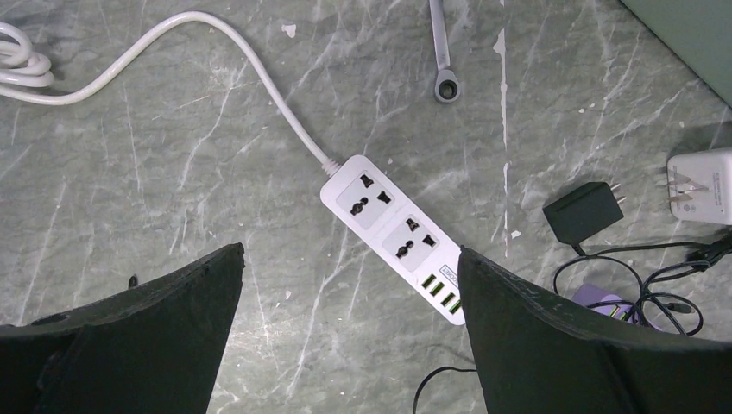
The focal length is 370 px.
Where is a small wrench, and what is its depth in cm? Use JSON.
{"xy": [442, 52], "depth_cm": 30.7}
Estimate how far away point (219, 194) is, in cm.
31.3
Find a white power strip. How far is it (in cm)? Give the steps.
Location: (397, 237)
Edge pixels: (385, 262), (428, 216)
Size in the image = √((428 - 385)² + (262 - 216)²) = 63 px
Real size ≈ 4.9 cm
Depth = focal length × real size / size in the image = 370 × 4.9 / 63 = 28.8 cm
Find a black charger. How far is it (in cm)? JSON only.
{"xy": [585, 211], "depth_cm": 30.2}
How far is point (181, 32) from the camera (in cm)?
30.2
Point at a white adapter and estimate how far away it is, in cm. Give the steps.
Location: (703, 185)
Edge pixels: (699, 152), (699, 222)
Size in the image = 222 - 152 = 70 px
Real size ≈ 5.7 cm
Depth = focal length × real size / size in the image = 370 × 5.7 / 70 = 30.1 cm
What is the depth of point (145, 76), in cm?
30.3
